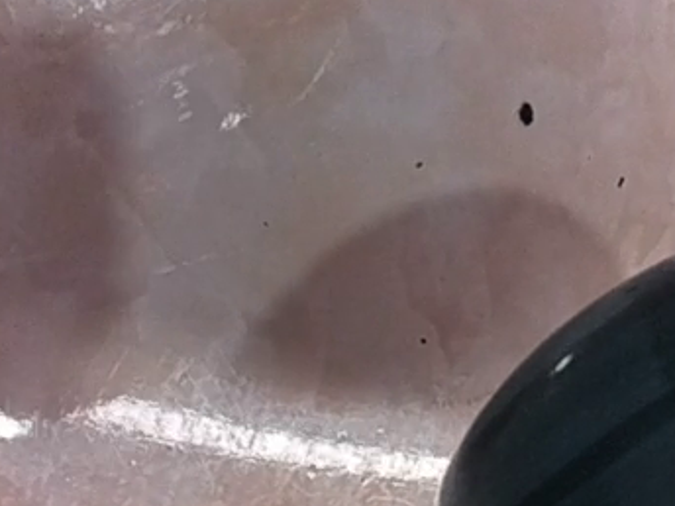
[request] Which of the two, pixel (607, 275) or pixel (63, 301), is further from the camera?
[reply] pixel (607, 275)
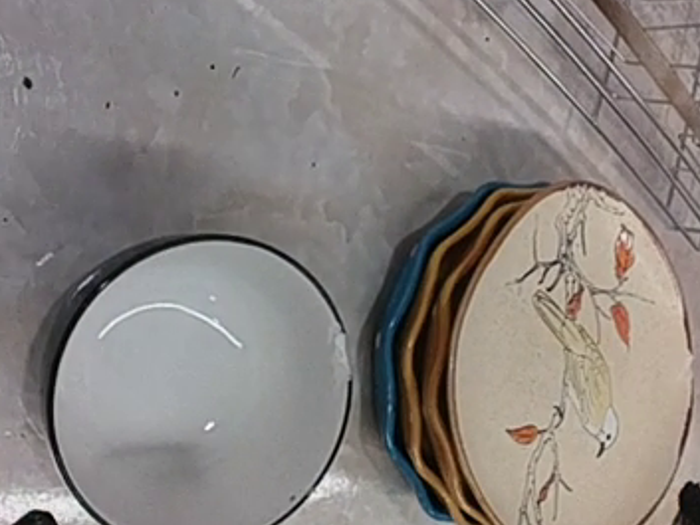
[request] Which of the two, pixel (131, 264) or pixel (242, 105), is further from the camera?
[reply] pixel (242, 105)
